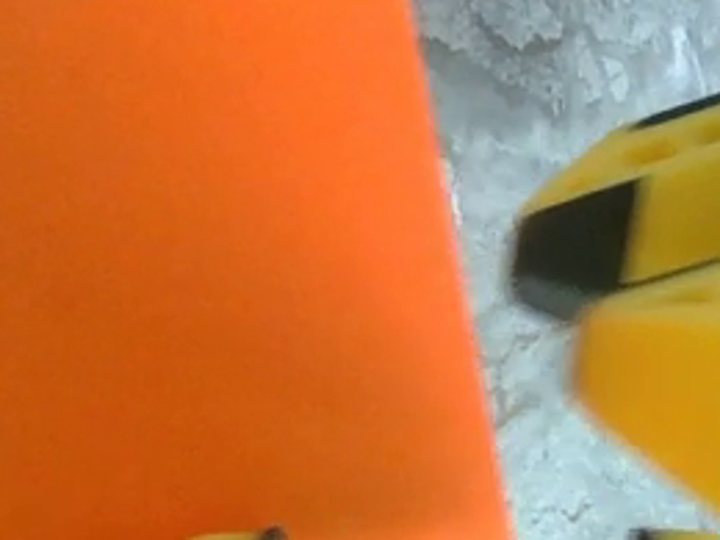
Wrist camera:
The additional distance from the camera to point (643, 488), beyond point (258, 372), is 9 inches.
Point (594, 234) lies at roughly 7 inches from the camera.
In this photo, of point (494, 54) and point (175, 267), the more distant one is point (494, 54).
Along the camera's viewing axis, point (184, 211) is 4 inches out.
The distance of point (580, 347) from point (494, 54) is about 5 inches.
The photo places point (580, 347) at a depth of 5 inches.
